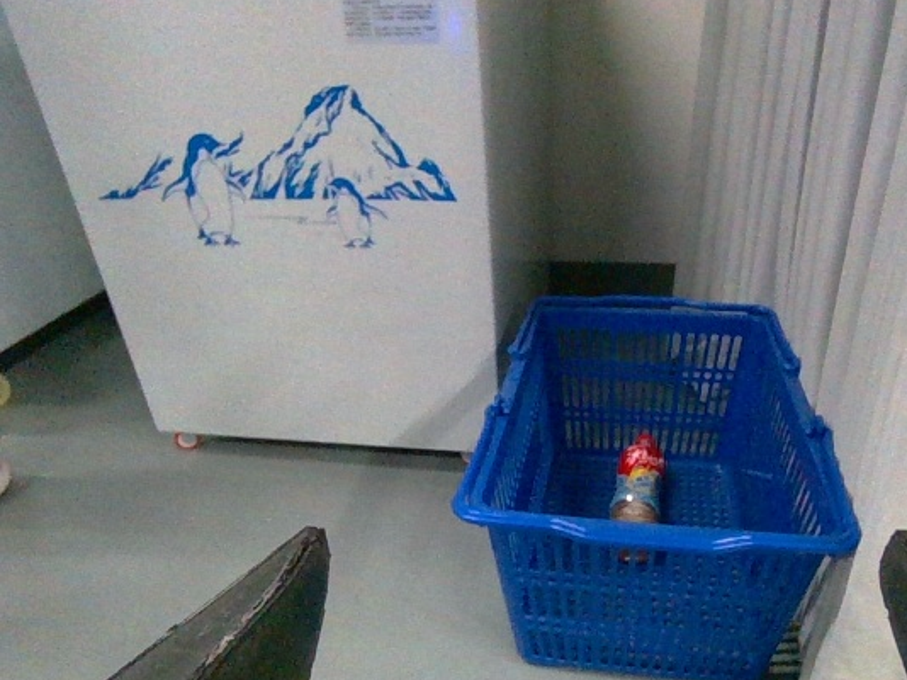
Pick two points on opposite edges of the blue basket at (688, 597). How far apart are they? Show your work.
True size ≈ 32.3 cm
Edges: (469, 466), (849, 506)
Apparent size = √((849 - 469)² + (506 - 466)²) = 382 px
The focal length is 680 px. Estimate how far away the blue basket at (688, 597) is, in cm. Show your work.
Depth = focal length · true size / apparent size = 680 · 32.3 / 382 = 57.5 cm
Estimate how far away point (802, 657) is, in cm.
66.8
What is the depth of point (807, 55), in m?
0.633
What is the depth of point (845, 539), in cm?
50.6
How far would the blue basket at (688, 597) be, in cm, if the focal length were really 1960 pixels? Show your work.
Depth = focal length · true size / apparent size = 1960 · 32.3 / 382 = 165.7 cm
